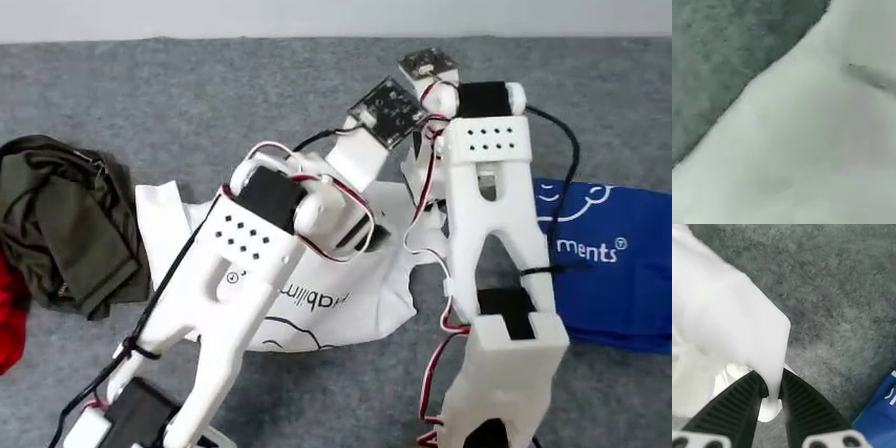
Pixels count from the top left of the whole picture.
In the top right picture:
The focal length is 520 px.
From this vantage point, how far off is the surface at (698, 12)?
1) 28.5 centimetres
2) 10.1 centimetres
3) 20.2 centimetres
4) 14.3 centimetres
1
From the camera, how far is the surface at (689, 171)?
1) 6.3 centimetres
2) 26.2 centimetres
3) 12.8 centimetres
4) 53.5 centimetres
2
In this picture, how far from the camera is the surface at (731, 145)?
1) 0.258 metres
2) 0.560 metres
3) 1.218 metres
1
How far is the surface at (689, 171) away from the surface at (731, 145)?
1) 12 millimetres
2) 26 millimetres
2
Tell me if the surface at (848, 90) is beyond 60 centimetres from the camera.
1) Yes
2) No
2
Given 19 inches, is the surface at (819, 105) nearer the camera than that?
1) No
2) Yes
2
